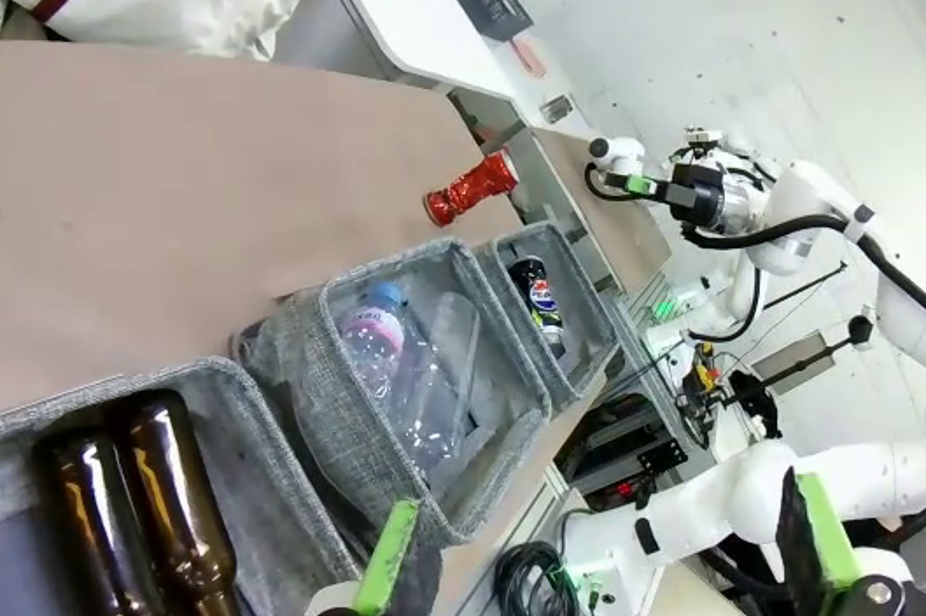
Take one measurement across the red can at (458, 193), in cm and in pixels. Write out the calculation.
Real span ≈ 13.0 cm
Edge pixels: (426, 211), (513, 166)
Apparent span = √((513 − 426)² + (211 − 166)²) = 98 px
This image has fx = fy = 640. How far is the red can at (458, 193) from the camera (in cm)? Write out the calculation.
Depth = focal length × real span / apparent span = 640 × 13.0 / 98 = 84.9 cm
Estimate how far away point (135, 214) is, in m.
0.437
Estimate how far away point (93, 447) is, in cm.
28.4
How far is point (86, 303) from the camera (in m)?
0.371
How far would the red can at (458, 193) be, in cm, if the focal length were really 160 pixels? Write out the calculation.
Depth = focal length × real span / apparent span = 160 × 13.0 / 98 = 21.2 cm
